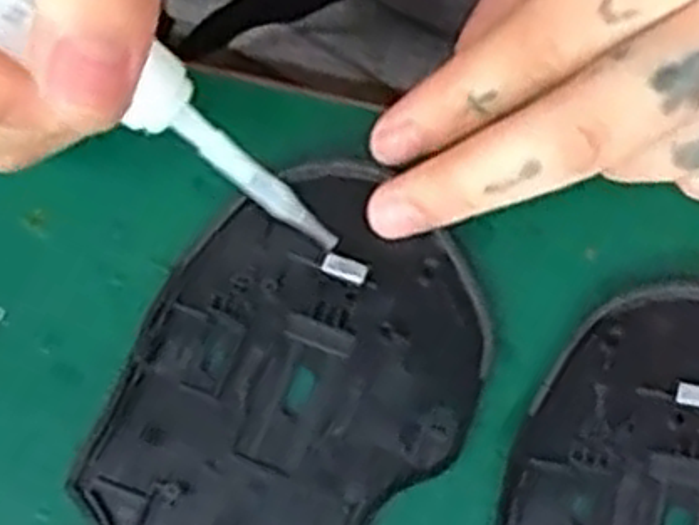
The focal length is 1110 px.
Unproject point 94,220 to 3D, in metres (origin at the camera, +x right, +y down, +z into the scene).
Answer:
(-0.059, -0.010, 0.263)

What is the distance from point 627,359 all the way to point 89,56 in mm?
130

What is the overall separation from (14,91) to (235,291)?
0.225 ft

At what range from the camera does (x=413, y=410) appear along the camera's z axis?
0.802 feet

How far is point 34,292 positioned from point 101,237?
0.020 metres

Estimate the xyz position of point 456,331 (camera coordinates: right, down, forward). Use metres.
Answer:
(0.024, 0.015, 0.248)

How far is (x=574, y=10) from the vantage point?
22.4 centimetres

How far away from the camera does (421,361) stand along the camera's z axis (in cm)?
24.7

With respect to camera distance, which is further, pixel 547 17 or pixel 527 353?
pixel 527 353

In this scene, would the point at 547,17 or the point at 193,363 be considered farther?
the point at 193,363

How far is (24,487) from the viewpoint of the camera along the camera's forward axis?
24.8 cm

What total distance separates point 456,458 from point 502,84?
0.081 meters

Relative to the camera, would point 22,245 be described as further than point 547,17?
Yes

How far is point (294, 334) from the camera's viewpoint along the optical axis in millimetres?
251

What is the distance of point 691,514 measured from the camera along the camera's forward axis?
9.22 inches

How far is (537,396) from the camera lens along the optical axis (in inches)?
9.53

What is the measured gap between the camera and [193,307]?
25.4 centimetres

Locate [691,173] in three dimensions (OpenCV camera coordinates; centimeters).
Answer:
(7.4, -1.9, 23.8)

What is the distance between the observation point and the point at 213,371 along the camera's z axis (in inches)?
9.86

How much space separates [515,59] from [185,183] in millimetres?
81

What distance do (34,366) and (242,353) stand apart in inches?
1.89
